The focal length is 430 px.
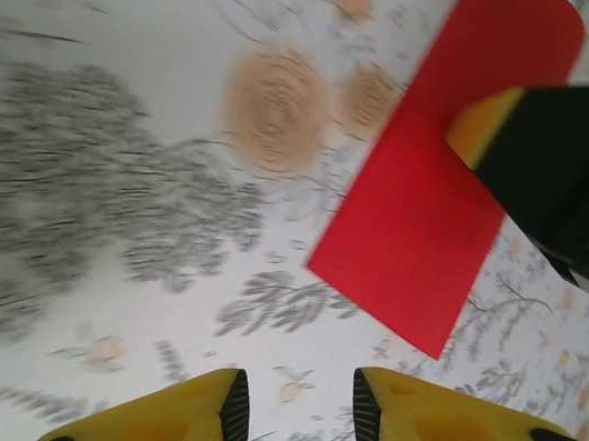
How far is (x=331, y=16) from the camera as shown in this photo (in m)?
0.154

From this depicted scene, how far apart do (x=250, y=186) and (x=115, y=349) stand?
65mm

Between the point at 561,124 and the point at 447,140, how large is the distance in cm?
5.0

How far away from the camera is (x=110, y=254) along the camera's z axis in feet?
0.399

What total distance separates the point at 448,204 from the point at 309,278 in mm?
86

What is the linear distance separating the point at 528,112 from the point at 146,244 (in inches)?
5.47

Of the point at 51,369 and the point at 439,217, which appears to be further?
the point at 439,217

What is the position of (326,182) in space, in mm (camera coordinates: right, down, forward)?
(12, -14, 163)

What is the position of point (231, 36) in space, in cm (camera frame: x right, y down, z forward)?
(-1.9, -5.7, 13.4)

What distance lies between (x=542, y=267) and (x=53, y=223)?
27.4cm

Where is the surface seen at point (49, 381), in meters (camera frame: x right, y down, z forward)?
(-0.067, 0.044, 0.117)

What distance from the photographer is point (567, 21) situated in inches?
9.75

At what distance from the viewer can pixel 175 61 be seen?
0.125m

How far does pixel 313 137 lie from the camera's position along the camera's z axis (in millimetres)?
157

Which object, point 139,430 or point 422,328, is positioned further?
point 422,328

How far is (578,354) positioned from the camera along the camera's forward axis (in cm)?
32.5

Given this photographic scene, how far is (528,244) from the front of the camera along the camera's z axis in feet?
0.843

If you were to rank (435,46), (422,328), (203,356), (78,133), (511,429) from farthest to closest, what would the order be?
(422,328)
(435,46)
(203,356)
(78,133)
(511,429)

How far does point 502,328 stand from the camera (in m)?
0.254

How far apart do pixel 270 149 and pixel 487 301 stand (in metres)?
0.163

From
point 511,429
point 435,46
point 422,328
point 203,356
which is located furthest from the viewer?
point 422,328

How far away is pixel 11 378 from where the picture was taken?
0.365ft
